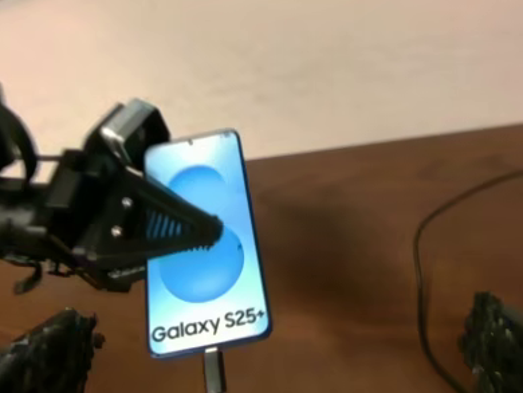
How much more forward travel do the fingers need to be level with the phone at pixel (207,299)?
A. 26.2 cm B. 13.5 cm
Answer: B. 13.5 cm
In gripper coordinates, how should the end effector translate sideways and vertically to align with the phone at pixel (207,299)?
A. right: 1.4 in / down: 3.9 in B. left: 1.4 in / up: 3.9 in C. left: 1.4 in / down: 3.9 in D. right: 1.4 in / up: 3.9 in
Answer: C. left: 1.4 in / down: 3.9 in
